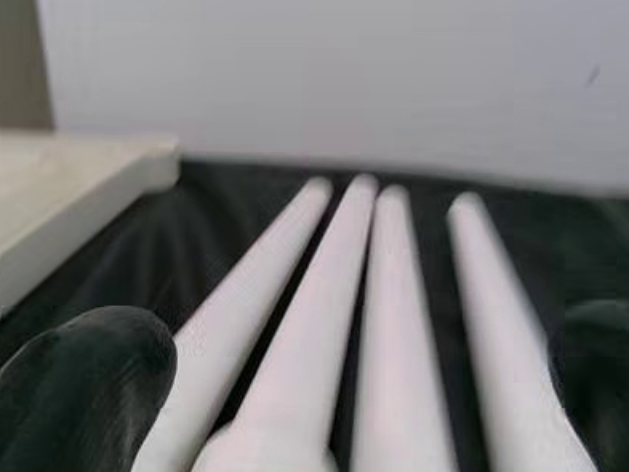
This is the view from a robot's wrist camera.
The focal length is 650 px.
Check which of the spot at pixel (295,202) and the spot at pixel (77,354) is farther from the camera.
The spot at pixel (295,202).

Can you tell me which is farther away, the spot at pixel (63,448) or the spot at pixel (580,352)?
The spot at pixel (580,352).

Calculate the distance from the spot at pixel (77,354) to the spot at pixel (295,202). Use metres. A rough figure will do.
0.36 m.

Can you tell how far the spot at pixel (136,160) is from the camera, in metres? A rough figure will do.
0.47 m.

